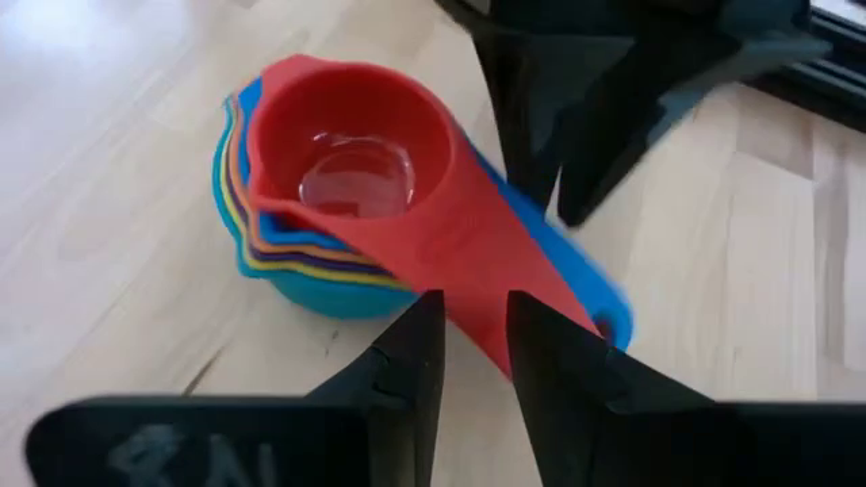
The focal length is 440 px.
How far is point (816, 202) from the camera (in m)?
0.239
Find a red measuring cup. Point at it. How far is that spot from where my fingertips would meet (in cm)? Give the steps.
Where the fingertips would meet: pixel (475, 316), depth: about 10.9 cm
Red measuring cup: pixel (359, 142), depth: about 15.1 cm
Forward = object depth - fingertip depth = 15.1 - 10.9 = 4.2 cm
Right of the fingertips: about -3.6 cm
Down from the fingertips: about -5.3 cm
Distance = sqrt(forward^2 + right^2 + down^2) = sqrt(4.2^2 + (-3.6)^2 + (-5.3)^2) = 7.7 cm
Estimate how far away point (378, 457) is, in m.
0.040
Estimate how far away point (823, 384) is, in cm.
19.2
